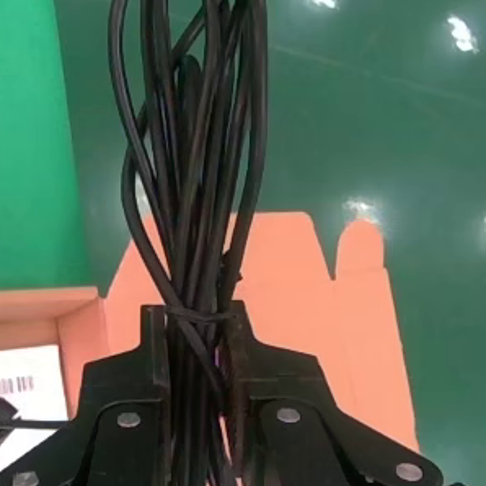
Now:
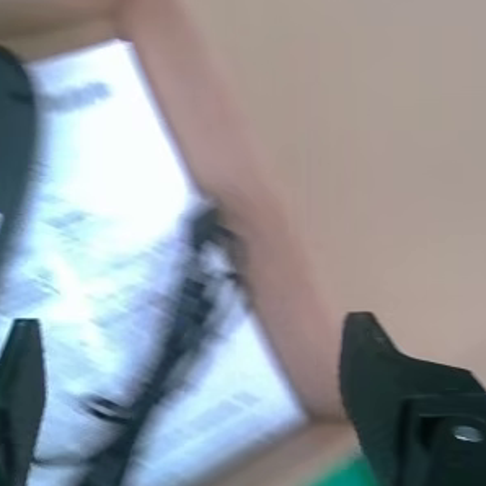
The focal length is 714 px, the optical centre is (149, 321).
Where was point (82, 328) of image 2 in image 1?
out of view
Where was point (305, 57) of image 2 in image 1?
hidden
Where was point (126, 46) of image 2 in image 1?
[57, 349]
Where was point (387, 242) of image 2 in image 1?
out of view
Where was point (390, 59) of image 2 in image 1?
hidden
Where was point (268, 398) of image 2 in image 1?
out of view
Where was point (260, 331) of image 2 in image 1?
out of view
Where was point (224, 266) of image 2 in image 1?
out of view
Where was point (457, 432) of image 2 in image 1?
on the gripper
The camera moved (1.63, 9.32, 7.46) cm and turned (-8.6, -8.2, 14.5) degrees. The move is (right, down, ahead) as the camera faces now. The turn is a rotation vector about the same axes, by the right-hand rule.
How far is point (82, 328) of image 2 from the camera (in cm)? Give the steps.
In image 1: out of view, so can't triangulate
Depth by eye ≈ 32.0 cm
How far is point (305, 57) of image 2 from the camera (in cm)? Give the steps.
In image 1: hidden, so can't triangulate
Depth by eye ≈ 32.3 cm
